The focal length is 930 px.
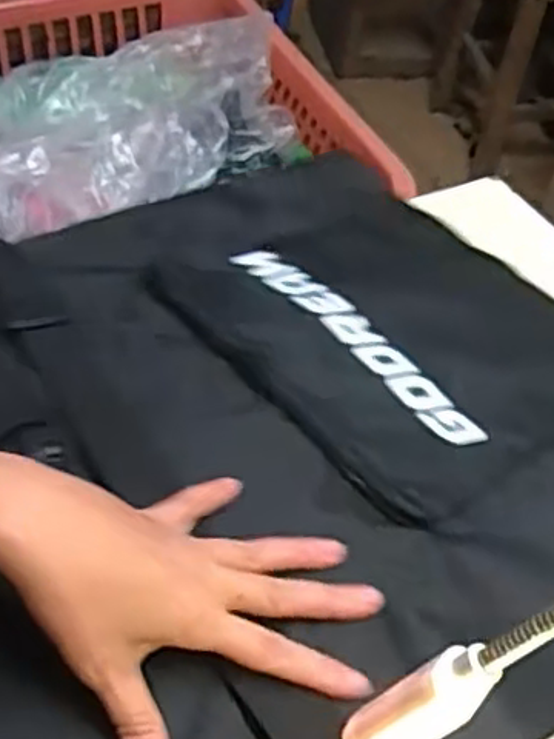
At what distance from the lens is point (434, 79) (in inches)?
82.29

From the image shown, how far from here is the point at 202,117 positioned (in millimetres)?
698

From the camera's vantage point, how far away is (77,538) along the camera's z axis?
34.1cm

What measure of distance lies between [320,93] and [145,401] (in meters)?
0.388

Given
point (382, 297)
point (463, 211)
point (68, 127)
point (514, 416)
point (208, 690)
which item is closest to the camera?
point (208, 690)

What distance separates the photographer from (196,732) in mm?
365

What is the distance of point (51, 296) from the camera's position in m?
0.540

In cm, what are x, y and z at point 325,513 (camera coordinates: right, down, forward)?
(2.3, 7.0, 44.5)

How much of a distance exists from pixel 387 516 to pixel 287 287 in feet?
0.539

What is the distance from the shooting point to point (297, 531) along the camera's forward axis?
1.431ft

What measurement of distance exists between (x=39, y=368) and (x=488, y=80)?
169.4cm

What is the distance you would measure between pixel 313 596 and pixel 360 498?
0.066 metres

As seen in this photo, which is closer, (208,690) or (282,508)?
(208,690)

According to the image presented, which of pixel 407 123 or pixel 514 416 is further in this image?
pixel 407 123

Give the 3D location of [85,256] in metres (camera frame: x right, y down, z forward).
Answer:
(-0.119, -0.069, 0.572)

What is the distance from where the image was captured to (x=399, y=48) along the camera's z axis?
7.019ft

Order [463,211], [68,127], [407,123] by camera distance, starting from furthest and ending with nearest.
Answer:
[407,123] > [68,127] > [463,211]

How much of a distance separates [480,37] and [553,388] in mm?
1664

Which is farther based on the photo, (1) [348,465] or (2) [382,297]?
(2) [382,297]

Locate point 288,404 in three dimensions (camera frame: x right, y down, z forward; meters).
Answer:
(0.006, 0.019, 0.495)

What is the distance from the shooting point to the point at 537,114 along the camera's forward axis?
71.79 inches

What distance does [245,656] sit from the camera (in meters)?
0.373

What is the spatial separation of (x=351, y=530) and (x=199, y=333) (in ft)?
0.495
